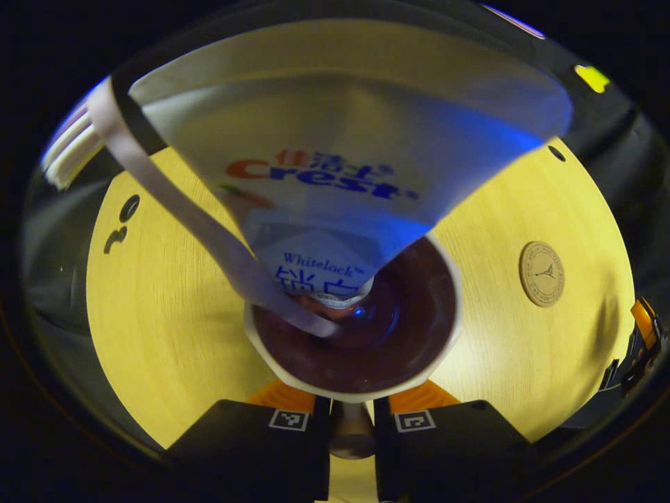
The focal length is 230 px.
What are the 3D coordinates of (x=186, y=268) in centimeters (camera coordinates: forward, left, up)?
(19.8, 15.7, -1.9)

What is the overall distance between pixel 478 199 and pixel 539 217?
0.116 meters

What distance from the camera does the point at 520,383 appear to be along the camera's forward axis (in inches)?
5.70

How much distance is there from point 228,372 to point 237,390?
2.3 centimetres

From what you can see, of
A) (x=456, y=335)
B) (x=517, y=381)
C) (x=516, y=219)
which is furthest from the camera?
(x=516, y=219)

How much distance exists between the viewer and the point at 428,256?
0.079 m

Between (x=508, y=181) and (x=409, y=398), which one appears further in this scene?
(x=508, y=181)

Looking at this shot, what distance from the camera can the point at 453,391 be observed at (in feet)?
0.500

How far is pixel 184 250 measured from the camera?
0.205 m

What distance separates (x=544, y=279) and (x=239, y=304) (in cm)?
34.6

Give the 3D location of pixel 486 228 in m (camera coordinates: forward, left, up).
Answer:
(0.208, -0.168, 0.031)

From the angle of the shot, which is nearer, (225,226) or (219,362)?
(219,362)

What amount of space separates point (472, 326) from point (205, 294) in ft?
0.860

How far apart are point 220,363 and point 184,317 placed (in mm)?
64

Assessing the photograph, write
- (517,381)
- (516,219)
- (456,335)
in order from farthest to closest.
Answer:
(516,219), (517,381), (456,335)

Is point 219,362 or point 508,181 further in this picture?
point 508,181

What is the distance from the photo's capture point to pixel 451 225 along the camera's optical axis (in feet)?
0.684

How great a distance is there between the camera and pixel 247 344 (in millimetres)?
176

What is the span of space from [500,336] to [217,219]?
33.2 centimetres

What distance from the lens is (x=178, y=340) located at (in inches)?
6.79

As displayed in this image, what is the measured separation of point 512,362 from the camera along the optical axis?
15.7 centimetres

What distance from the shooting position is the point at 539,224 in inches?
8.21

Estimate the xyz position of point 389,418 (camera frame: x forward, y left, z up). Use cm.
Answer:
(5.8, -1.8, -6.9)
